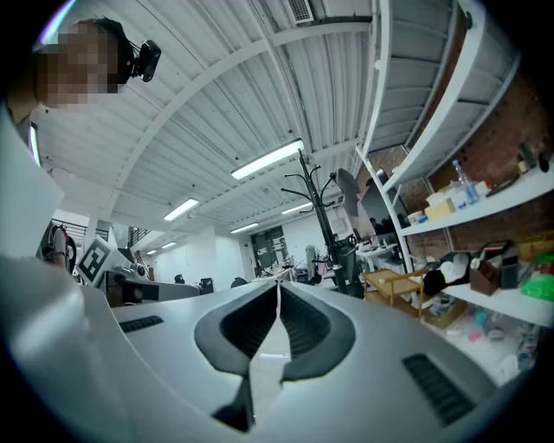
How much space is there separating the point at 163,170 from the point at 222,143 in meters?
1.20

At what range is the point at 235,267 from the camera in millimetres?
4479

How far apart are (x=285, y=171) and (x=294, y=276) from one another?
2605 millimetres

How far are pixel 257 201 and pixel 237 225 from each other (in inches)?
59.40

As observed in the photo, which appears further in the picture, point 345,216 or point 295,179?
point 345,216

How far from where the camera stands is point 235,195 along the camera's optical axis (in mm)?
2895

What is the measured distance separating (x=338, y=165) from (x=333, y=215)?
206.8 cm

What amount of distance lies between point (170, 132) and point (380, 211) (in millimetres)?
3082

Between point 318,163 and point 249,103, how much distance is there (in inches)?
75.57

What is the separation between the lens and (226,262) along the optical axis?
425.8 centimetres

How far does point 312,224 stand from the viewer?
4340 millimetres

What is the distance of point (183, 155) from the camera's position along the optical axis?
5.543 feet

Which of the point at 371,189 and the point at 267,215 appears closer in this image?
the point at 371,189

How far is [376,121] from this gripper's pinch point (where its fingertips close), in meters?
1.24

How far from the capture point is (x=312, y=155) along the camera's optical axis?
239.1 centimetres

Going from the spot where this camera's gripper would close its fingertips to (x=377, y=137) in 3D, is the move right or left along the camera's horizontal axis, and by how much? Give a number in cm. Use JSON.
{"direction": "right", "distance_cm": 90.6}

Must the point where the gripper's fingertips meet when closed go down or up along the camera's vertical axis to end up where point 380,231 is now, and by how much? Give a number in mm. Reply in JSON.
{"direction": "down", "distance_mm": 154}

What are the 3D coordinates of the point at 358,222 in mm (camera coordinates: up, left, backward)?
(-138, -2547, -3754)

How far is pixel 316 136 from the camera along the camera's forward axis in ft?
6.57

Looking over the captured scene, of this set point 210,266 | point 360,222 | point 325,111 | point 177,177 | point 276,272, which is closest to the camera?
point 325,111

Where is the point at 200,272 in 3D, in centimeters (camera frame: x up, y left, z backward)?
(-198.0, 281.8, -413.0)

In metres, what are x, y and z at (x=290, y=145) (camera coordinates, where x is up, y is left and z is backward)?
(0.991, -0.166, -1.644)

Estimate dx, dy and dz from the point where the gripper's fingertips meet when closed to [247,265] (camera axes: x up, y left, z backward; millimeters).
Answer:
(-1639, 1115, -4396)

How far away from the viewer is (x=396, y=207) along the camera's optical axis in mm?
1077

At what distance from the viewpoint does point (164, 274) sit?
4554mm

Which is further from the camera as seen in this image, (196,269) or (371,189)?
(196,269)

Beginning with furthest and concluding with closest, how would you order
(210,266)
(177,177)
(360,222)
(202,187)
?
1. (210,266)
2. (360,222)
3. (202,187)
4. (177,177)
